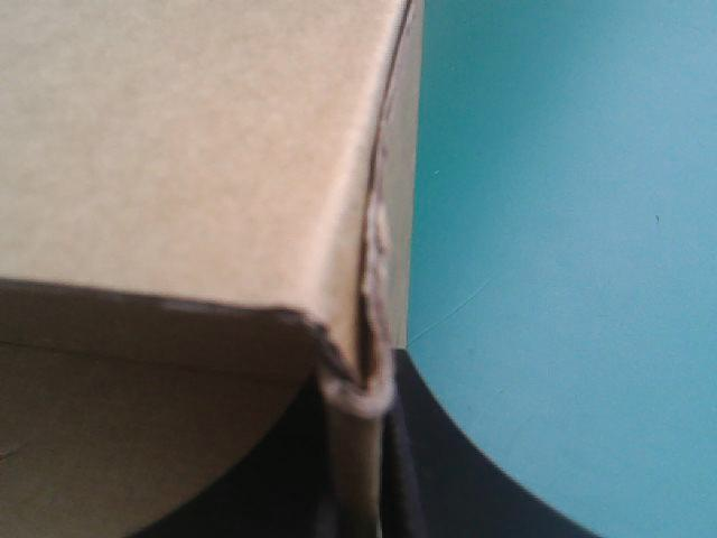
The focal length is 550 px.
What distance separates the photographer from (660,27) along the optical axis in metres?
0.358

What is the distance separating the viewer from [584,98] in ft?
1.096

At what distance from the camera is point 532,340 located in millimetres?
256

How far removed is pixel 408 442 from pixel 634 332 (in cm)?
20.7

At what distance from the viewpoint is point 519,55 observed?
1.184ft

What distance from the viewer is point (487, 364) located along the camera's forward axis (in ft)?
0.826

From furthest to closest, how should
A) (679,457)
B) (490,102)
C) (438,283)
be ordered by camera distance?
(490,102)
(438,283)
(679,457)

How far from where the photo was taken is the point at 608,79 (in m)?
0.340

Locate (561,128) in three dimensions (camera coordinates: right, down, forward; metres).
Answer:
(0.119, -0.067, 0.323)

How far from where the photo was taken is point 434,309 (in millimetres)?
270

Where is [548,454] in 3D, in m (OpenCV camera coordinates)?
(0.078, 0.086, 0.228)

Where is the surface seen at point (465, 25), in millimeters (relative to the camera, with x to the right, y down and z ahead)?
(74, -150, 383)

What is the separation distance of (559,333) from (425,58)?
0.674 ft

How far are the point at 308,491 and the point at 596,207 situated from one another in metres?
0.262

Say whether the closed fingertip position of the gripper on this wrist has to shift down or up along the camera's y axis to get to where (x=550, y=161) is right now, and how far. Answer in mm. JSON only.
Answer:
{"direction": "up", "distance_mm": 78}

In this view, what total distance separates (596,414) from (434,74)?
0.227 meters

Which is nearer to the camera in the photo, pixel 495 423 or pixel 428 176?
pixel 495 423

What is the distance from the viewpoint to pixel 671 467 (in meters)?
0.220

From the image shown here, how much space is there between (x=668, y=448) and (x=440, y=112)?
8.45 inches

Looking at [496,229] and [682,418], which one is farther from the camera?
[496,229]

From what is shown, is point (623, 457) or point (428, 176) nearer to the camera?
point (623, 457)

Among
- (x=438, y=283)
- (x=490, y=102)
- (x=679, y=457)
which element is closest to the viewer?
(x=679, y=457)

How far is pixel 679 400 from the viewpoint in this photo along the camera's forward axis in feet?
0.765

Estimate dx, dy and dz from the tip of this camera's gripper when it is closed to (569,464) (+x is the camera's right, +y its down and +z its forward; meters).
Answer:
(0.084, 0.057, 0.103)

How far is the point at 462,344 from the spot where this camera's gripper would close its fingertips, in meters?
0.145

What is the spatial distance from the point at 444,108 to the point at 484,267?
117mm

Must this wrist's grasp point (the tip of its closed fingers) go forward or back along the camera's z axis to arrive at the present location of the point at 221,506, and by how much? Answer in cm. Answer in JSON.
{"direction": "back", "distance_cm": 5.8}
